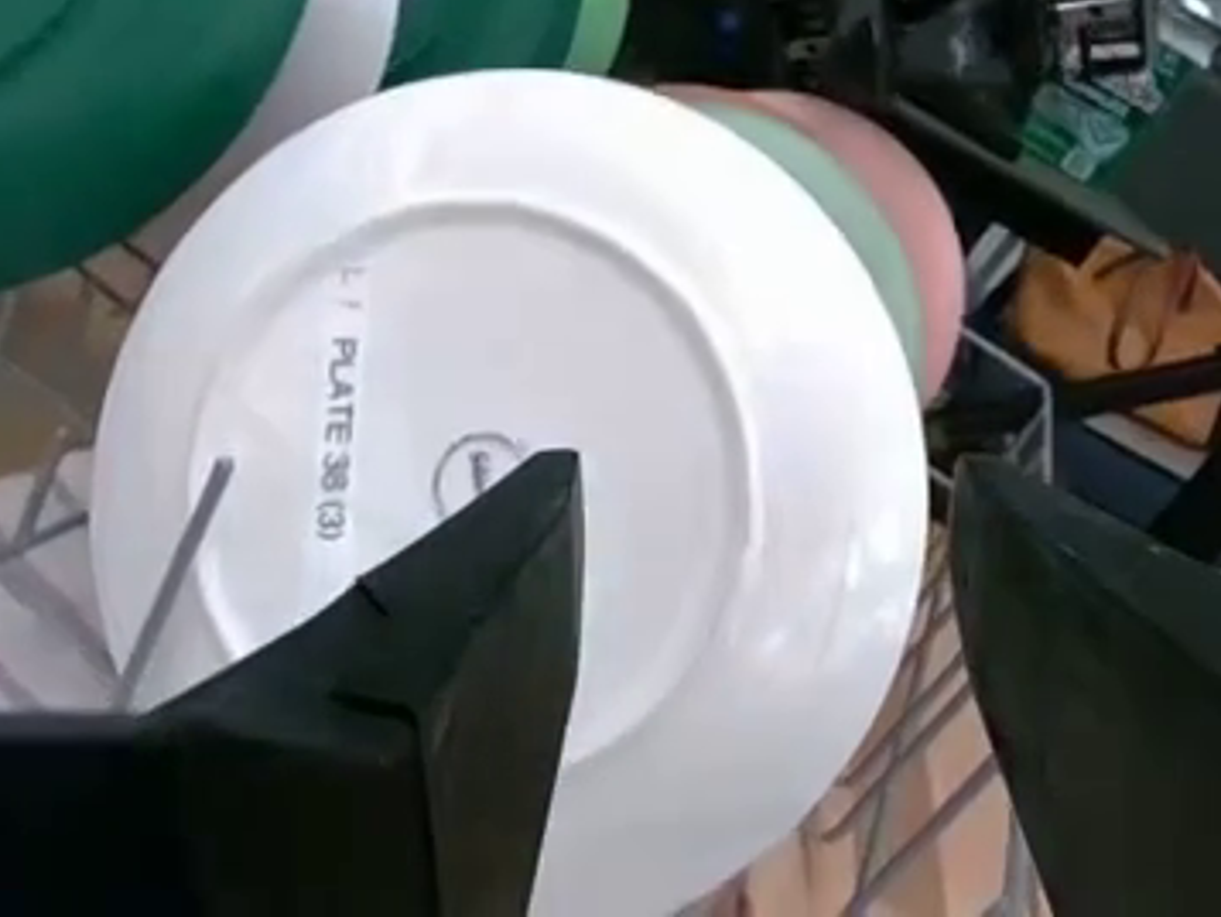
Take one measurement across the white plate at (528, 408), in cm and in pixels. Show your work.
Real size ≈ 21.0 cm
Edge pixels: (102, 425), (925, 543)
Size in the image = √((925 - 102)² + (543 - 425)²) = 831 px
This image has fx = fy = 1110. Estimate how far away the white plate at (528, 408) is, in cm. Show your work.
Depth = focal length · real size / size in the image = 1110 · 21.0 / 831 = 28.1 cm
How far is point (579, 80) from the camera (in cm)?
28.0
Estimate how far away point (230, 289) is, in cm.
28.1
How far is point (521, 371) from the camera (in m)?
0.265
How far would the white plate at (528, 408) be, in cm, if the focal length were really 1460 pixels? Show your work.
Depth = focal length · real size / size in the image = 1460 · 21.0 / 831 = 36.9 cm
